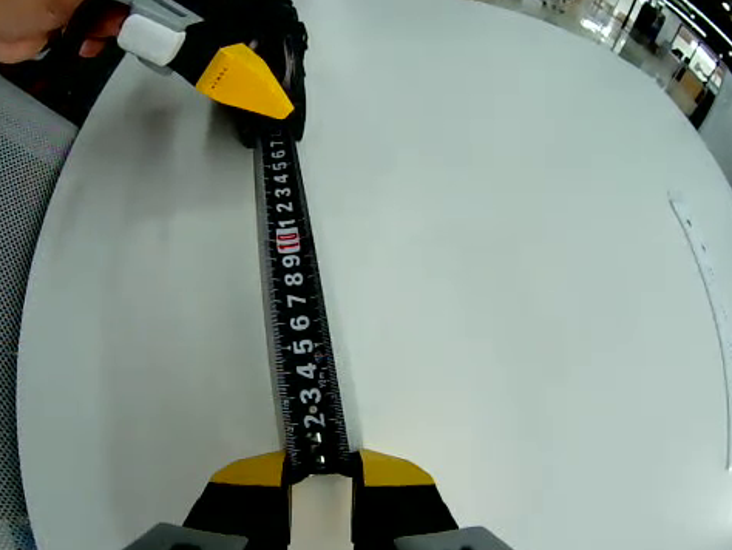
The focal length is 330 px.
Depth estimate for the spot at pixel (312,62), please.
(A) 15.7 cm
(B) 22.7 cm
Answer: (B) 22.7 cm
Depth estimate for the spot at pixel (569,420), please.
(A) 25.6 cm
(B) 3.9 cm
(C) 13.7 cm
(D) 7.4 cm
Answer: (C) 13.7 cm
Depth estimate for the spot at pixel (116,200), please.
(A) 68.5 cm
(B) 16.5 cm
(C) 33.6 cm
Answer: (B) 16.5 cm
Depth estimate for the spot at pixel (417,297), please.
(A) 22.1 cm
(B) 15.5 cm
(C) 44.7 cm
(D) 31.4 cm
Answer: (B) 15.5 cm
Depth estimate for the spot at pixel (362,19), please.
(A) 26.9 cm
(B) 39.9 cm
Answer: (A) 26.9 cm
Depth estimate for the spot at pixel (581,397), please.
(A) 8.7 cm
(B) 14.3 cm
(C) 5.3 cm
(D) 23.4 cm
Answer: (B) 14.3 cm
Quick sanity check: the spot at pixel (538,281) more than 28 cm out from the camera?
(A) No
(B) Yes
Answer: (A) No
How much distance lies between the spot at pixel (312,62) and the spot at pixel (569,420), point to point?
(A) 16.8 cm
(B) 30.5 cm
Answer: (B) 30.5 cm
